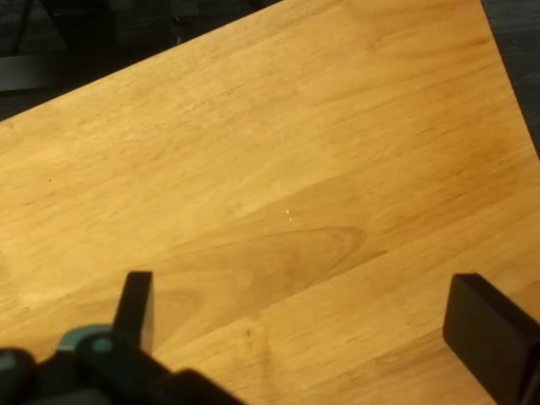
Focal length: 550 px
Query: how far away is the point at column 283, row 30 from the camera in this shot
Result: 18in
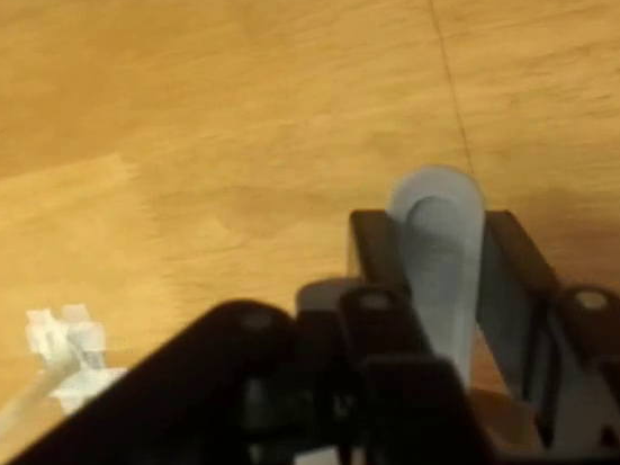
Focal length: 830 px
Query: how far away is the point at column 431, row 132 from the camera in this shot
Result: 10in
